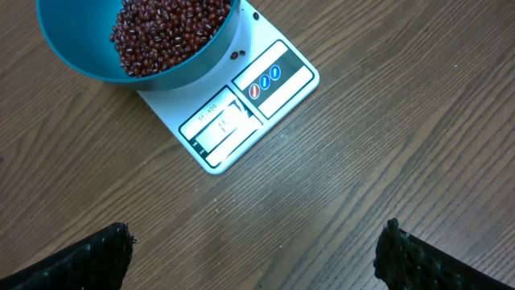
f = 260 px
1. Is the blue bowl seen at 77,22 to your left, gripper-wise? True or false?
True
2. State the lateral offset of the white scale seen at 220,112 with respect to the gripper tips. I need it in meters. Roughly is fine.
0.04 m left, approximately.
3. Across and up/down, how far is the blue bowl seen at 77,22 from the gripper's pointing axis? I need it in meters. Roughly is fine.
It's 0.16 m left and 0.07 m up.
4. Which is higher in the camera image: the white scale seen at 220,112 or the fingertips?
The white scale seen at 220,112 is higher in the camera image.
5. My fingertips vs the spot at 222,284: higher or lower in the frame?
In the frame, the fingertips appear higher than the spot at 222,284.
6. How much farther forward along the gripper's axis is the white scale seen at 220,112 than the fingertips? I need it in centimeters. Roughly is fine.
It's 18 cm.
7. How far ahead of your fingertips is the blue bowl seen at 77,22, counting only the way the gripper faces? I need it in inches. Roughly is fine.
About 7 in along the axis.
